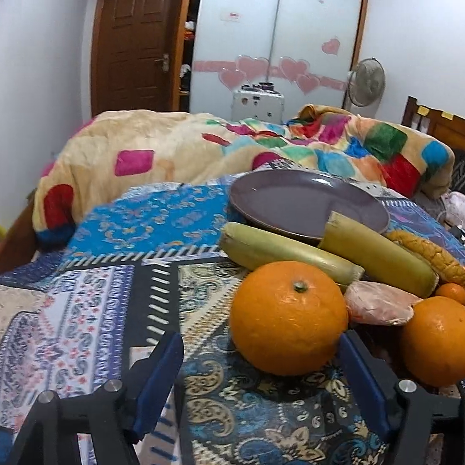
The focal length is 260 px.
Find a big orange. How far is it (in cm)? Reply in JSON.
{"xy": [288, 318], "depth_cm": 11.5}
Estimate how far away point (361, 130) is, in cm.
76.1
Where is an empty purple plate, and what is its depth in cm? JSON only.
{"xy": [294, 199], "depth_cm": 31.6}
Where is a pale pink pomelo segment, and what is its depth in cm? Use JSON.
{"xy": [379, 307], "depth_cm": 12.0}
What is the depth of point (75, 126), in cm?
164.8
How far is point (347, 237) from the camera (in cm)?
18.3
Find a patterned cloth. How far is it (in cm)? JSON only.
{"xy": [65, 332], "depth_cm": 13.7}
